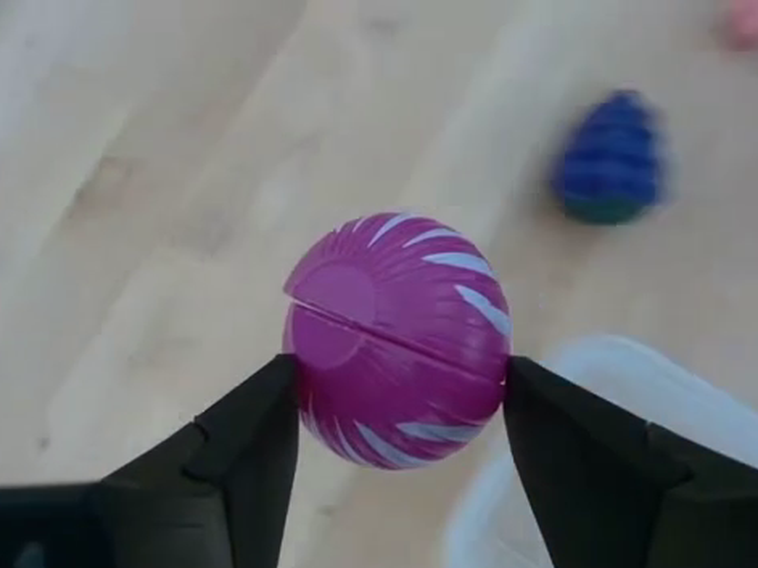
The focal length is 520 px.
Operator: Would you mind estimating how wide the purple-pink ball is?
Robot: Width-wise, the purple-pink ball comes in at 1.7 inches.
